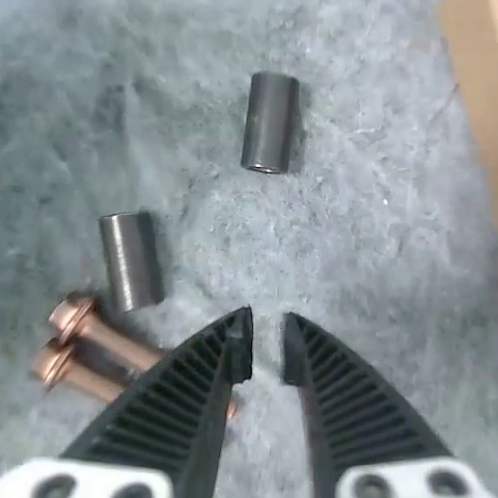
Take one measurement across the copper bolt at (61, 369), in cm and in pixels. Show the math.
Actual size: about 2.8 cm
Endpoints: (39, 351), (98, 399)
Size in the image = sqrt((98 - 39)^2 + (399 - 351)^2) = 76 px
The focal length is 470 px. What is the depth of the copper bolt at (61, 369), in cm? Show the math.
Depth = focal length * actual size / size in the image = 470 * 2.8 / 76 = 17.3 cm
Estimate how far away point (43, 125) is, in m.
0.184
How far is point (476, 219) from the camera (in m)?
0.195
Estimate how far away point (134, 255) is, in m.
0.178
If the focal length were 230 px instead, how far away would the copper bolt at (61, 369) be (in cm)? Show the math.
Depth = focal length * actual size / size in the image = 230 * 2.8 / 76 = 8.5 cm
